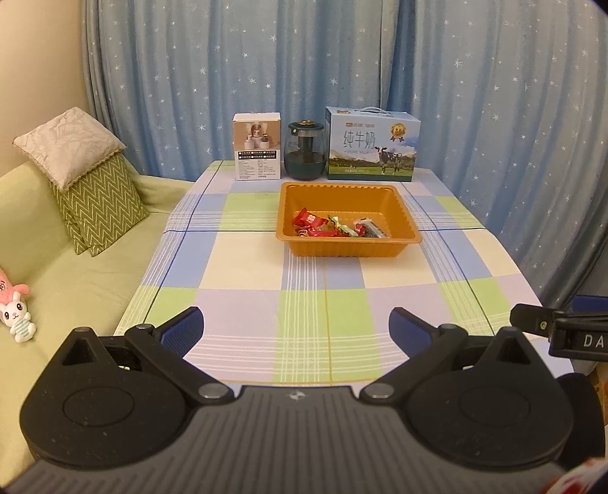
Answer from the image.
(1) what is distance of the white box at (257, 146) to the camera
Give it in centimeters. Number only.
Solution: 78.2
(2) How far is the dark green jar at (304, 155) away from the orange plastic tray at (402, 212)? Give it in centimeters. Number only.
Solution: 36.0
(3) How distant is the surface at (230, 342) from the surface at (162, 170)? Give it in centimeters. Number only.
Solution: 126.9
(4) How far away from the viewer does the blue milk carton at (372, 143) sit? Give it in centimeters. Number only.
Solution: 78.4
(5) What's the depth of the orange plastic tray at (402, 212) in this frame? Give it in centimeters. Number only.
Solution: 58.3
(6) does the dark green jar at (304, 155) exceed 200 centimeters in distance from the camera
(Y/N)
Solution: N
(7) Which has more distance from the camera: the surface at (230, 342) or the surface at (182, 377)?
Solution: surface at (230, 342)
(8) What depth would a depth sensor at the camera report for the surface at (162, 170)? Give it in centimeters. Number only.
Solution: 137.0
